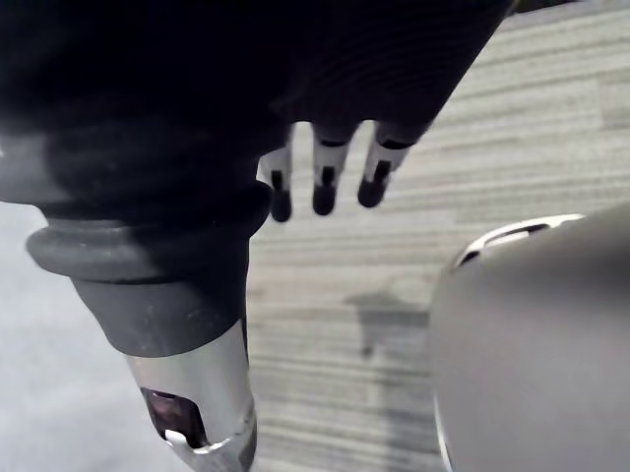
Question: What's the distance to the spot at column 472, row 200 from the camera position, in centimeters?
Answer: It's 50.9cm away.

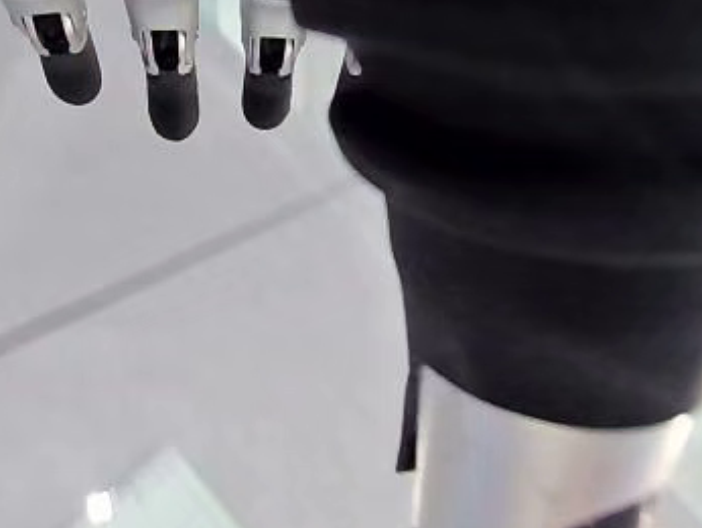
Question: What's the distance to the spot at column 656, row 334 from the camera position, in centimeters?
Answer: It's 7.3cm away.

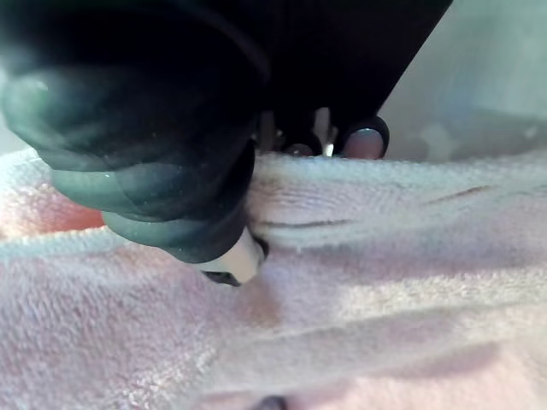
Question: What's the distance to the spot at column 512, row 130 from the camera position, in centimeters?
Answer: It's 14.1cm away.

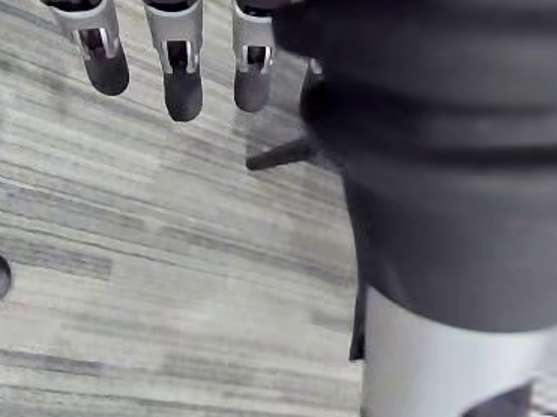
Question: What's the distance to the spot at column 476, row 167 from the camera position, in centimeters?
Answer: It's 6.9cm away.

